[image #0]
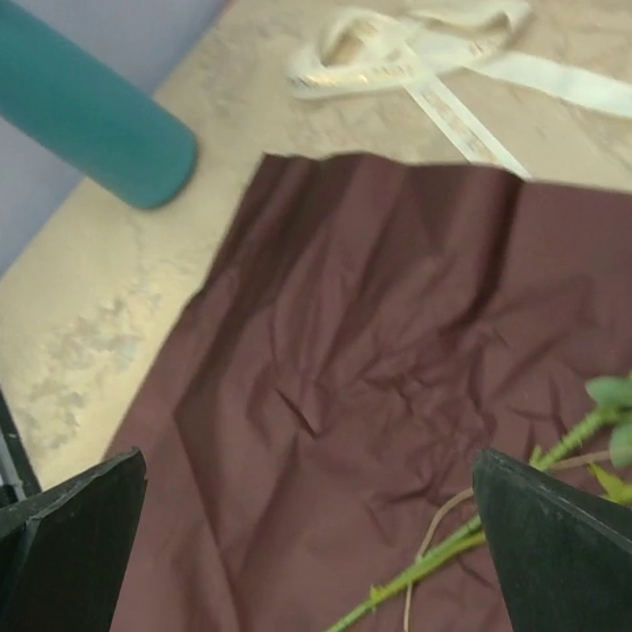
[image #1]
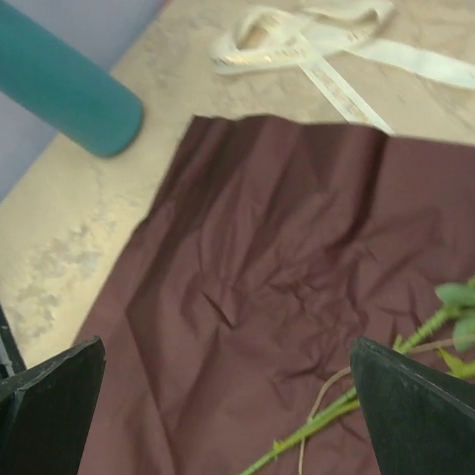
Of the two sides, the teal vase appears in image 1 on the left.
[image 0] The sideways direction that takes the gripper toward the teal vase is left.
